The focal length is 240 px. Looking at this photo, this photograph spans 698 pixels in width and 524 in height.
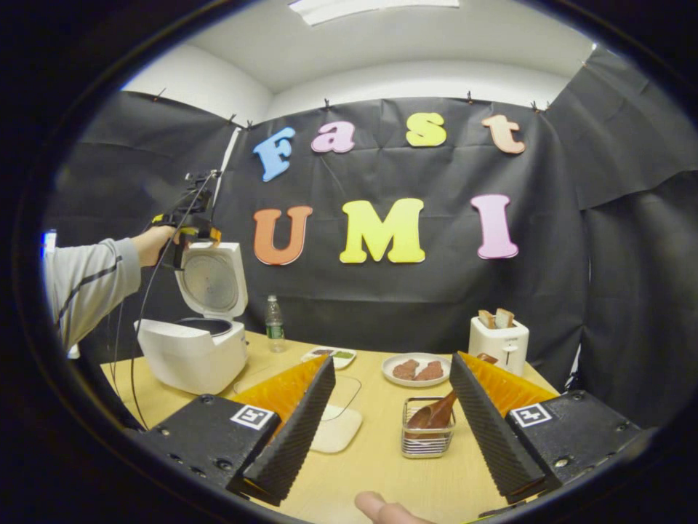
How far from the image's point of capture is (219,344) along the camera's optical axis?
45.1 centimetres

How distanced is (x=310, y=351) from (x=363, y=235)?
0.570 m

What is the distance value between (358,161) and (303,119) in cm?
58.1

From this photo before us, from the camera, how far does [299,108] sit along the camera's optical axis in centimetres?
133.0

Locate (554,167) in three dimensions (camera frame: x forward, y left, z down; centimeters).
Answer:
(67.5, -92.6, -52.8)

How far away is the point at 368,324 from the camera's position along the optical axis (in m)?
0.929

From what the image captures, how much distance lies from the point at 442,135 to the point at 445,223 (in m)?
0.541

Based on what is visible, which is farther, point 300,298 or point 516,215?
point 300,298

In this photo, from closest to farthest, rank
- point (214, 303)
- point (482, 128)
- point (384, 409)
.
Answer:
point (384, 409) → point (214, 303) → point (482, 128)

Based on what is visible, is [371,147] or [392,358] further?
[371,147]

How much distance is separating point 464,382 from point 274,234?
1.107 metres

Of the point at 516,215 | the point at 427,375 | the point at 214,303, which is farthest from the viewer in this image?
the point at 516,215

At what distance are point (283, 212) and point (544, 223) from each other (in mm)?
1198

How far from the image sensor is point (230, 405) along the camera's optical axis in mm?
71

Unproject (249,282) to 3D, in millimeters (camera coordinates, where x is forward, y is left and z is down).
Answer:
(1104, 508, 110)

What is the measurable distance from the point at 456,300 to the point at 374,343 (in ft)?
1.290

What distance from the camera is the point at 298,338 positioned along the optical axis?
100.0 cm

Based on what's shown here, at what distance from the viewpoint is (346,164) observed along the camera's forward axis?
41.25 inches

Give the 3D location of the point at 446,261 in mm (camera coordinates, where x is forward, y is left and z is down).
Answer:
(852, -381, -3)

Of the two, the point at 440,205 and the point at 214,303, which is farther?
the point at 440,205

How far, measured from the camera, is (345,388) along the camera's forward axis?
502 mm

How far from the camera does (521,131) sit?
2.483 feet

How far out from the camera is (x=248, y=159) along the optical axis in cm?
122.1
